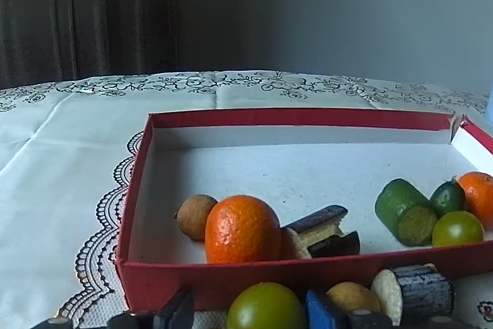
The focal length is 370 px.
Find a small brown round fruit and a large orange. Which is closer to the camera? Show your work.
Small brown round fruit: at (193, 213), depth ≈ 20.8 cm
Large orange: at (243, 229), depth ≈ 16.8 cm
Compare the depths: 16.8 < 20.8
Answer: large orange
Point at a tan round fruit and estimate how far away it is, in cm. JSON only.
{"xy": [350, 296], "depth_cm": 15.5}
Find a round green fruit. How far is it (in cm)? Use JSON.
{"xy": [267, 326], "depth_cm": 14.0}
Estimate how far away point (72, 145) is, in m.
0.322
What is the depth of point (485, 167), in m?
0.309
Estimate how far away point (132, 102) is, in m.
0.420
